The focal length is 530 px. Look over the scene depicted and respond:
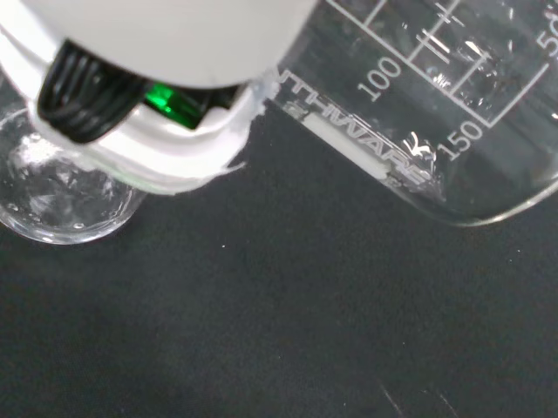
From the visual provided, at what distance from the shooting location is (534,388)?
1.055 feet

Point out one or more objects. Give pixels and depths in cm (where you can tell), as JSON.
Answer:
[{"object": "handheld beaker", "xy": [437, 95]}, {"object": "black cloth", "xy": [288, 331], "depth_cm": 24.9}]

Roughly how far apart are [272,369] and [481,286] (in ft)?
0.541

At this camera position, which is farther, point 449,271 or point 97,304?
point 449,271

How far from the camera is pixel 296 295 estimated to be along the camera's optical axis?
260 mm

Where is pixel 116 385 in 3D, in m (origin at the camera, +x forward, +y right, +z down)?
(0.201, -0.062, 0.066)

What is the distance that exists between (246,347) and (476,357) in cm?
14.8

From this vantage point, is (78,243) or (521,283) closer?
(78,243)

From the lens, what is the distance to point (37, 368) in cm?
18.9

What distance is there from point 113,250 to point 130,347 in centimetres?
4.0

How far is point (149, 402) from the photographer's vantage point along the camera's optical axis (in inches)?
8.04

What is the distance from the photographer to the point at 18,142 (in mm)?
217

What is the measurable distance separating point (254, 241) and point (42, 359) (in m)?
0.106

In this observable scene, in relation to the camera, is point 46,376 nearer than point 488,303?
Yes

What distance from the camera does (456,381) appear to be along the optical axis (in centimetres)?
29.1

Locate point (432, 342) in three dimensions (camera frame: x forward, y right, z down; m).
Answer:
(0.294, 0.083, 0.073)

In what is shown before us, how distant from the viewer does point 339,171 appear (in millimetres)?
312

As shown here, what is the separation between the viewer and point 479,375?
302 millimetres
